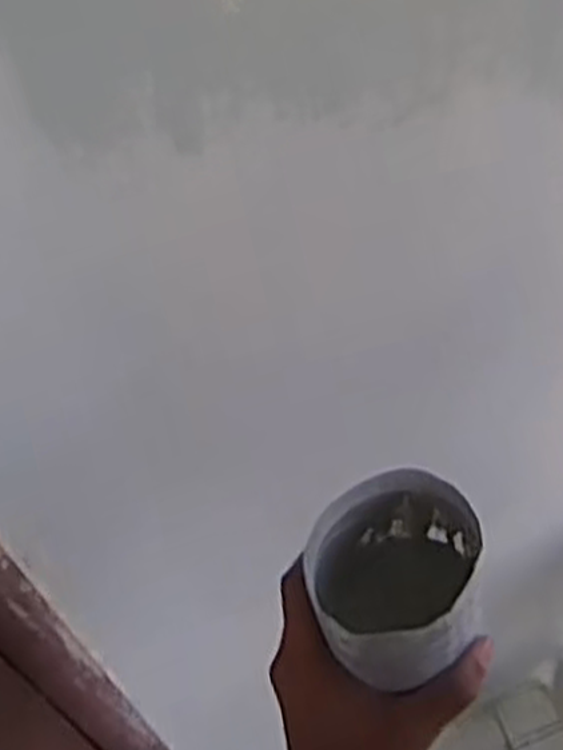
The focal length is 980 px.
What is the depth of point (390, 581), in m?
0.48
